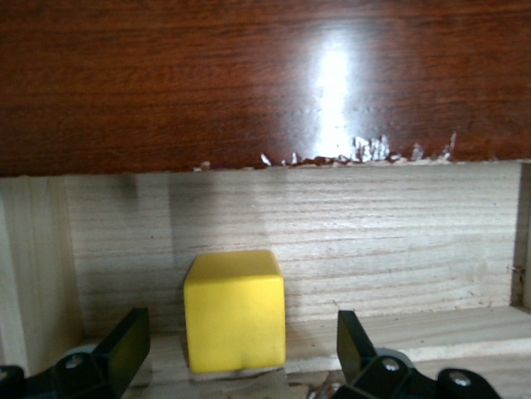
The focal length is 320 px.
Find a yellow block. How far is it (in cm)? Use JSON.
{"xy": [233, 288], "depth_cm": 15.8}
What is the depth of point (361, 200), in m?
0.209
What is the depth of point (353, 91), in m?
0.115
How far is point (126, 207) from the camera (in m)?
0.197
